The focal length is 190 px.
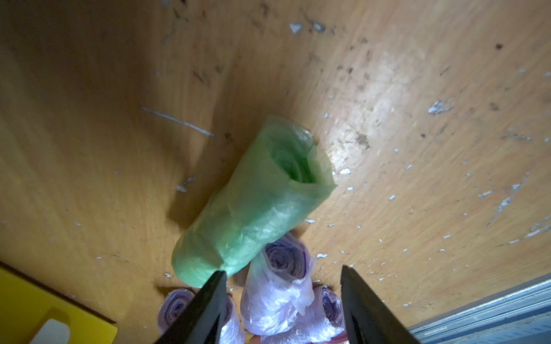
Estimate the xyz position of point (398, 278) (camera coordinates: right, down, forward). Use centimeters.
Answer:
(11.0, 9.3, 17.7)

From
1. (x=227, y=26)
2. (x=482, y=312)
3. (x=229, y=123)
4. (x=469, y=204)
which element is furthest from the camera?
(x=482, y=312)

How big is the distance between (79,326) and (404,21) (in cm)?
39.6

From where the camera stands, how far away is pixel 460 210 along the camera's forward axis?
0.12m

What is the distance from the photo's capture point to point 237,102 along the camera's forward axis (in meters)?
0.08

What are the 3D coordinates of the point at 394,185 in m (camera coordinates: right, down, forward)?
(0.064, 0.008, 0.108)

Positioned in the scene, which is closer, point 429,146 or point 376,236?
point 429,146

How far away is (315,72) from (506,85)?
76 millimetres

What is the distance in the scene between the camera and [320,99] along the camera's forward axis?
8.0 cm

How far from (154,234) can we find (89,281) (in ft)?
0.41

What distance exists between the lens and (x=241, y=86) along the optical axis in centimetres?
7.8

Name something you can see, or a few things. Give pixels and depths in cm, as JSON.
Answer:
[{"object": "small green roll", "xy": [253, 202], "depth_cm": 7.9}]

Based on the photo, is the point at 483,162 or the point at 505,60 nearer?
the point at 505,60

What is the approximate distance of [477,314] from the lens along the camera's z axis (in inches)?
8.74

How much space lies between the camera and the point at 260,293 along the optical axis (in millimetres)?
122

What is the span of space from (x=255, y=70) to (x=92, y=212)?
14.2 cm

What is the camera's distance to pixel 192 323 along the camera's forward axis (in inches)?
2.81

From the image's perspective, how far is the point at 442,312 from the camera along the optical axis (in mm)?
227
